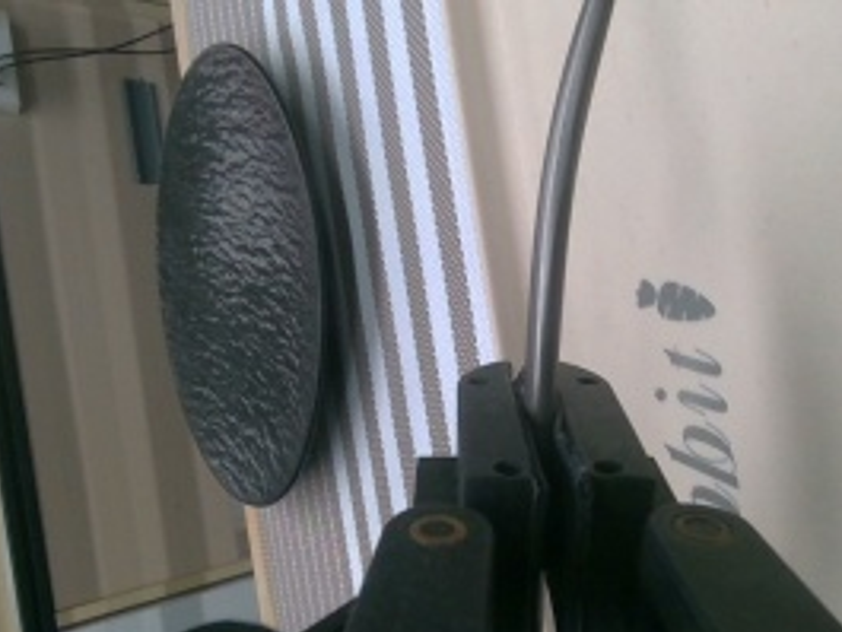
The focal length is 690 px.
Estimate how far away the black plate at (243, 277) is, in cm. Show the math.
Actual size: about 20.1 cm
Edge pixels: (241, 49), (241, 500)
Size in pixels = 500 - 49 = 451 px
Depth = focal length * actual size / size in pixels = 690 * 20.1 / 451 = 30.8 cm
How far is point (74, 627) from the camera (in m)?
1.180
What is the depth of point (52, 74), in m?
1.274
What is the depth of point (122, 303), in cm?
131.2
